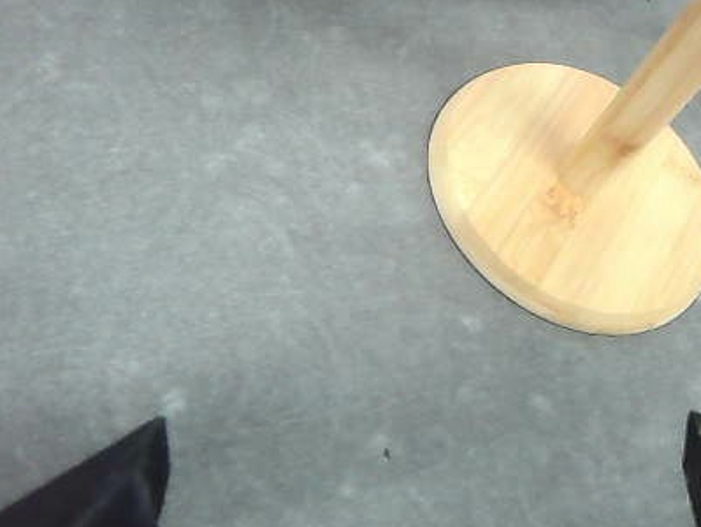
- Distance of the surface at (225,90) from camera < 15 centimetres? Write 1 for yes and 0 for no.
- 0
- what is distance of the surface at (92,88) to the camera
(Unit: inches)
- 13.8 inches
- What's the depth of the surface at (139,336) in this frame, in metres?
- 0.304 metres
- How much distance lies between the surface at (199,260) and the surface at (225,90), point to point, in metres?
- 0.089 metres
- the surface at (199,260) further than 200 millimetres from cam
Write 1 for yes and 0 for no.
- 1
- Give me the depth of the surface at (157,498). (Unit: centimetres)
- 12.4 centimetres
